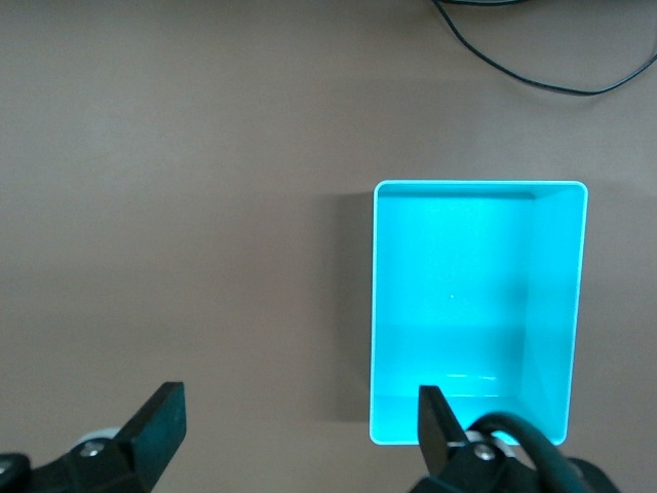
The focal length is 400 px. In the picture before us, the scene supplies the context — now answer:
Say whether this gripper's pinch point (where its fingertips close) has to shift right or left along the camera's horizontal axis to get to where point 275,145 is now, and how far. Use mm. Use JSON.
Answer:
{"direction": "left", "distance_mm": 64}

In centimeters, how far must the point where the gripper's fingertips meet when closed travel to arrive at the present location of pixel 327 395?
44.8

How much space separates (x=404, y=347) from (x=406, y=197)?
0.702 ft

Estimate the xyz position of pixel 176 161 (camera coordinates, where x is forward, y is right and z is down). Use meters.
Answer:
(0.543, -0.213, -0.118)

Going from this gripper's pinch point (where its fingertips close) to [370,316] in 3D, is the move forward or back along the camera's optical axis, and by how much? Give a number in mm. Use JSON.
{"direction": "forward", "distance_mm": 404}

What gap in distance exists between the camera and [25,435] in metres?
0.595

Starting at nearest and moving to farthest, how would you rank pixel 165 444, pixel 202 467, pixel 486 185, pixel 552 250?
pixel 165 444
pixel 486 185
pixel 552 250
pixel 202 467

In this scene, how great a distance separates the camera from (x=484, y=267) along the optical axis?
55.6 centimetres

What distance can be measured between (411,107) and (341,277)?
0.821 ft

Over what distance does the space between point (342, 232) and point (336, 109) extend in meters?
0.166

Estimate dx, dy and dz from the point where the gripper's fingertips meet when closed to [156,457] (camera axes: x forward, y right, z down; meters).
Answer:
(-0.039, -0.045, 0.007)

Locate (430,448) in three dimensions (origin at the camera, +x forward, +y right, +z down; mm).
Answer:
(128, 32, 65)

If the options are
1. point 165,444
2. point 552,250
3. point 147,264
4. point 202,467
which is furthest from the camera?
point 202,467

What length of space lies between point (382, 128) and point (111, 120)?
14.52 inches

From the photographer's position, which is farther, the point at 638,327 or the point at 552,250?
the point at 638,327

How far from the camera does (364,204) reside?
54.8 centimetres

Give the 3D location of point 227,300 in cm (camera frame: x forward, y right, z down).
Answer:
(56.7, -14.8, 7.5)

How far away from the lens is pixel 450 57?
0.522m

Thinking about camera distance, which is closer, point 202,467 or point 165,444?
point 165,444

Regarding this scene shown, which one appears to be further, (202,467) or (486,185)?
(202,467)

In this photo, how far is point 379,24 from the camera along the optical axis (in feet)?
1.700

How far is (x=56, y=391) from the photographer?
0.586m

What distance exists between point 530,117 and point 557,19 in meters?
0.128

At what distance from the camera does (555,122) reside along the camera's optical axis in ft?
1.744

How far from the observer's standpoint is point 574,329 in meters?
0.466

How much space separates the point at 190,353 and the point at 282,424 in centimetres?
17.2

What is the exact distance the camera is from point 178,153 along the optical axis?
54.2 centimetres
